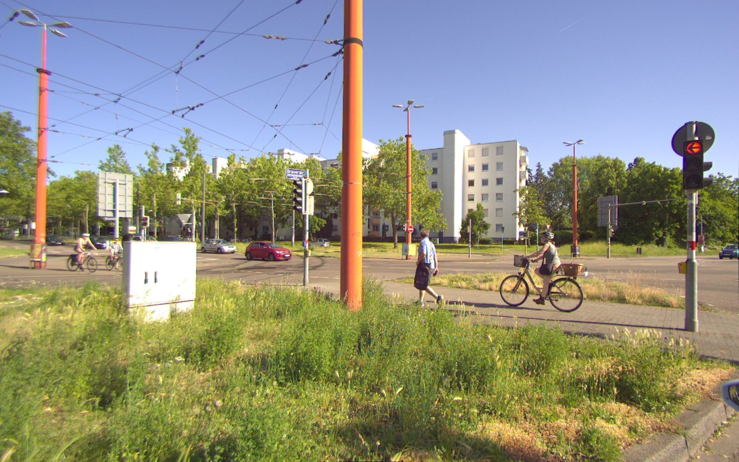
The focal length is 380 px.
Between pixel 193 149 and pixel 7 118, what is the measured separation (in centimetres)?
3228

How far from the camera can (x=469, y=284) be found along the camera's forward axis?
480 inches

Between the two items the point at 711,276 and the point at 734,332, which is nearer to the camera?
the point at 734,332

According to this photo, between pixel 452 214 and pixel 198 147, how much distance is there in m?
44.0

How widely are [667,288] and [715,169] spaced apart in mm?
80326

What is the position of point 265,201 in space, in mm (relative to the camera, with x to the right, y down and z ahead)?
(-18898, -5519, 66969)

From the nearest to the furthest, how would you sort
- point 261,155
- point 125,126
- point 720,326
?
1. point 720,326
2. point 125,126
3. point 261,155

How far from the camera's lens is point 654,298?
940 cm

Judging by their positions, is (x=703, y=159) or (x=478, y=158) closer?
(x=703, y=159)

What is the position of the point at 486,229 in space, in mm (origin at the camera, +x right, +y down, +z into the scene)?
(21589, -799, 71559)

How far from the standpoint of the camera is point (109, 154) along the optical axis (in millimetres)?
55166

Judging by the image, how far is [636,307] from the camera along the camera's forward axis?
8435 millimetres

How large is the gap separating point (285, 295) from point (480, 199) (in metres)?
68.7

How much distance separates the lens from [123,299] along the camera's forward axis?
6350 millimetres

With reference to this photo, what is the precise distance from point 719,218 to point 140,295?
80.0 meters

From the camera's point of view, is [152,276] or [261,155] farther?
[261,155]

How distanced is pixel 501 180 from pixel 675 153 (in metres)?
66.8

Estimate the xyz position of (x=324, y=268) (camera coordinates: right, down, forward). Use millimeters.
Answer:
(-2466, 1725, 19603)

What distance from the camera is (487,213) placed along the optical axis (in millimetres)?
71628

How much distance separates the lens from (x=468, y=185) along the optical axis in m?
73.3

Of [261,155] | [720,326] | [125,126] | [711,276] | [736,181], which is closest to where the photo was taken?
[720,326]

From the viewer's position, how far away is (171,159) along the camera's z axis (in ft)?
142

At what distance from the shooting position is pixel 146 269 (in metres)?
6.69
